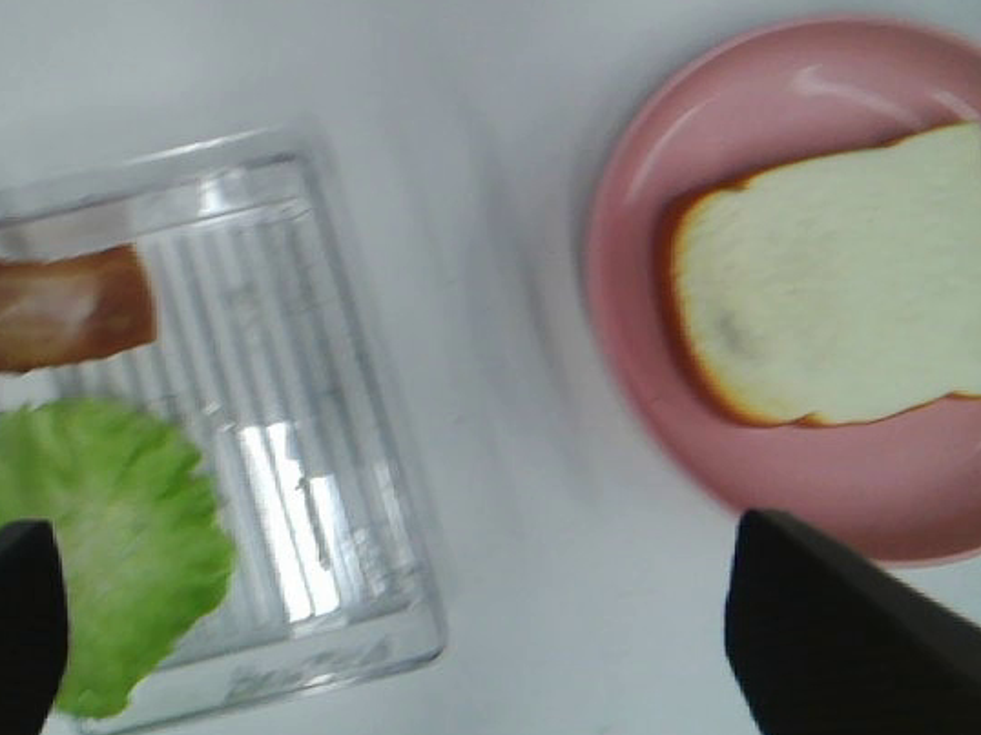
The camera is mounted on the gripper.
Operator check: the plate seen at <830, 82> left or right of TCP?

right

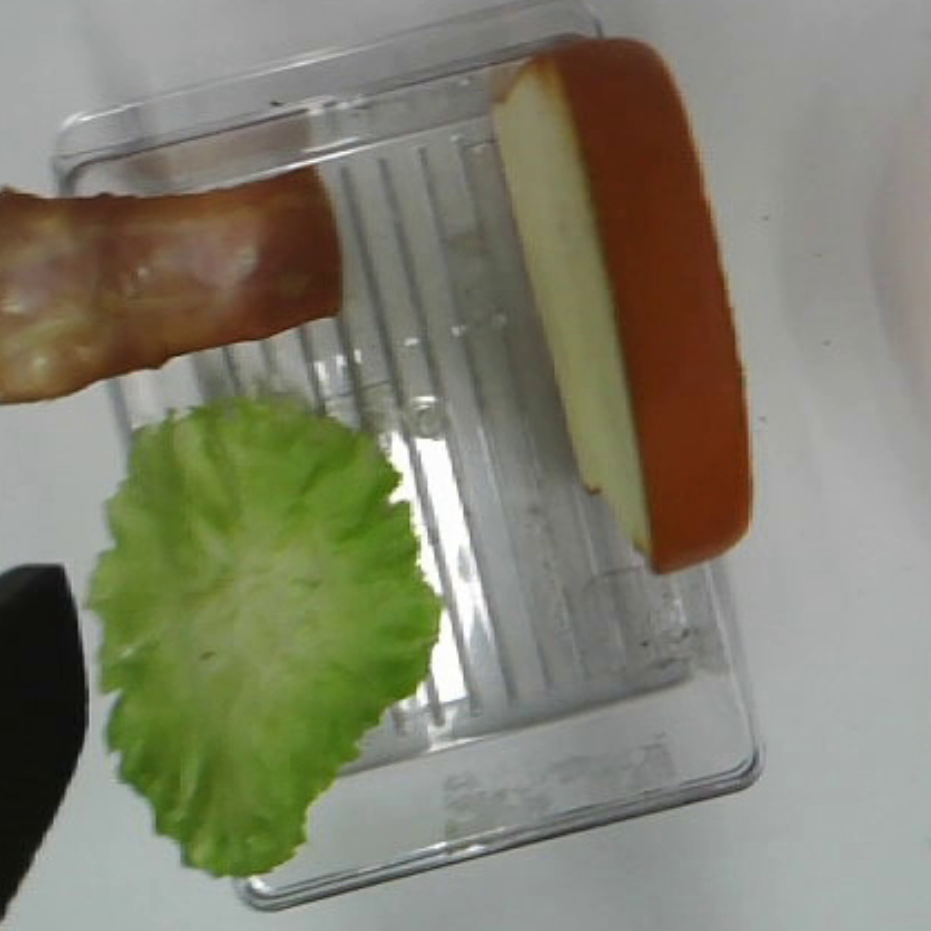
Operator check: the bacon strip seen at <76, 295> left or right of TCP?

left

